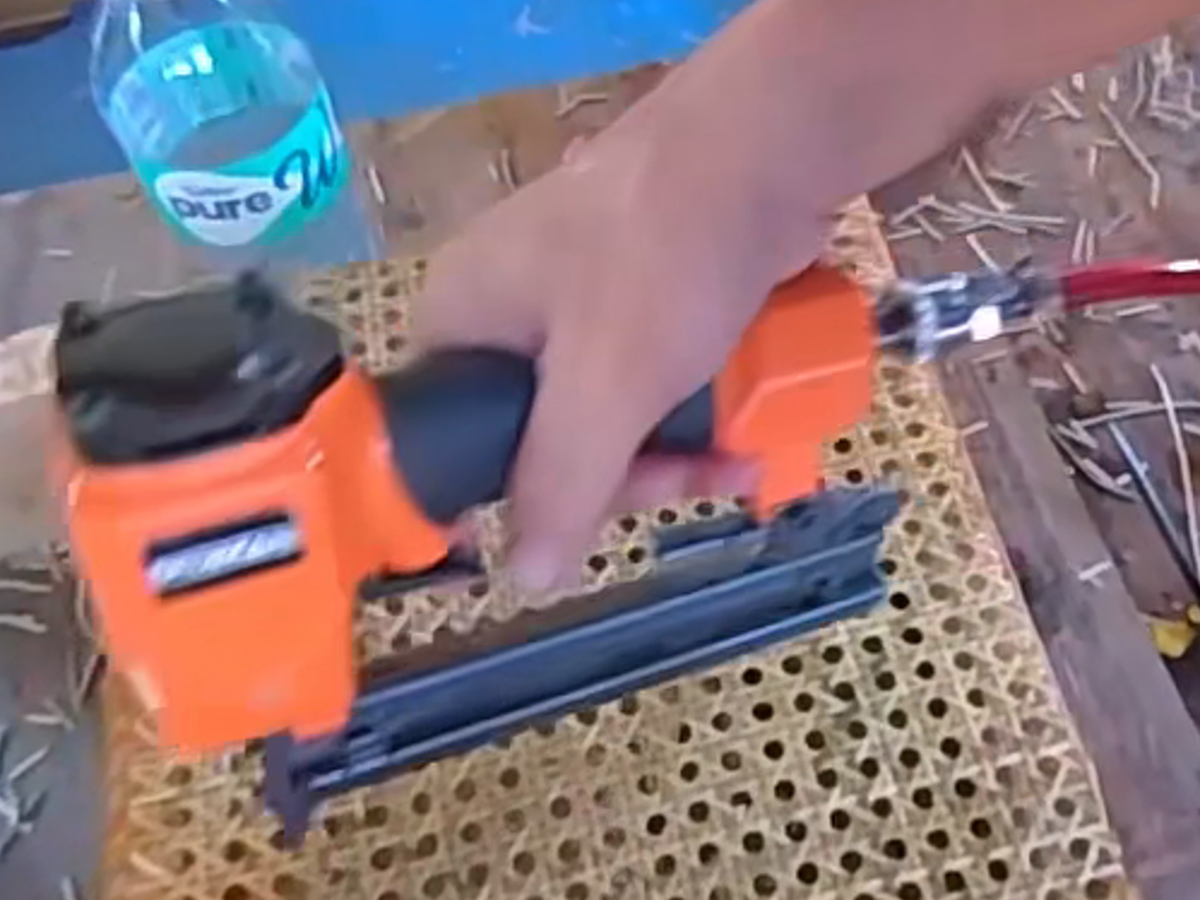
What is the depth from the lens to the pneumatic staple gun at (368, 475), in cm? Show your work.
Edges: (64, 506), (899, 506)
Physical span parallel to the image plane: about 21.8 cm
Apparent span = 899 - 64 = 835 px
Focal length: about 1350 px
Distance from the camera = focal length * physical span / apparent span = 1350 * 21.8 / 835 = 35.2 cm
